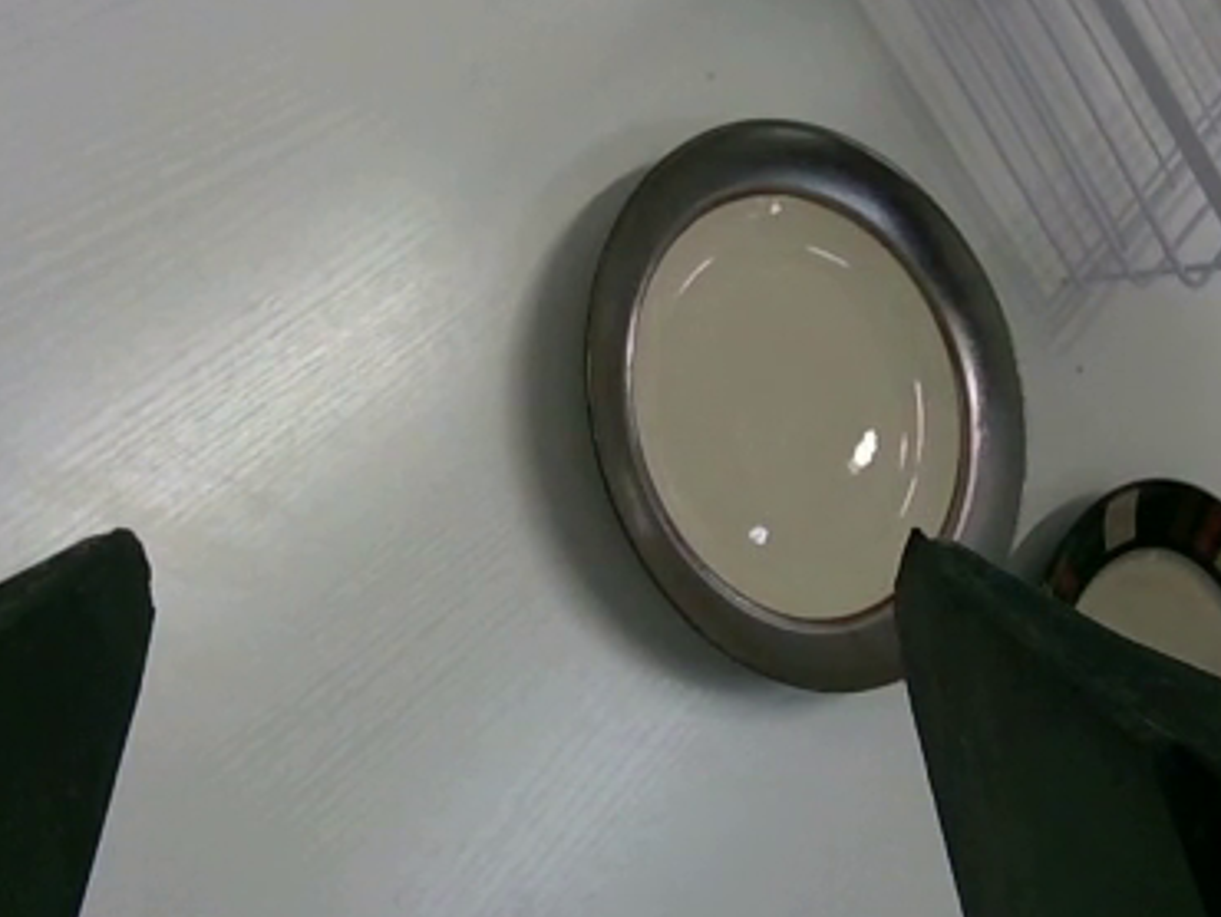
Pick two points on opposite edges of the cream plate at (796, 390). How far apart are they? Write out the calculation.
Physical span ≈ 16.8 cm
Opposite edges: (741, 199), (854, 612)
Span in pixels = √((854 − 741)² + (612 − 199)²) = 428 px
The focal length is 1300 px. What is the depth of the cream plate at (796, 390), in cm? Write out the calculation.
Distance from the camera = focal length × physical span / span in pixels = 1300 × 16.8 / 428 = 51.0 cm
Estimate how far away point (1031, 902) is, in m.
0.11
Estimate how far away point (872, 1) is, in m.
0.59
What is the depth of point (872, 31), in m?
0.59
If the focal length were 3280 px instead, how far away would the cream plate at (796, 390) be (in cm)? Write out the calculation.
Distance from the camera = focal length × physical span / span in pixels = 3280 × 16.8 / 428 = 128.7 cm
